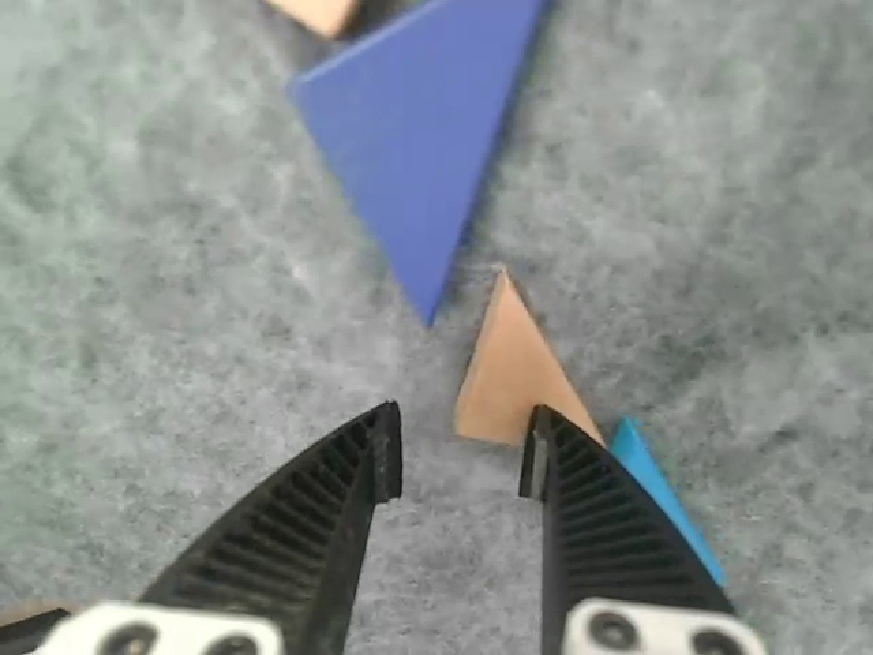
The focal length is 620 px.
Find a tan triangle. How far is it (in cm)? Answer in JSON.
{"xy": [516, 374], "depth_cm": 12.0}
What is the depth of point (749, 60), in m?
0.10
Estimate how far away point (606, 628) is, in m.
0.07
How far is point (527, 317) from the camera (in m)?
0.12
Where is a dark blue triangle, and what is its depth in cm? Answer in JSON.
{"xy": [401, 112], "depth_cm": 9.8}
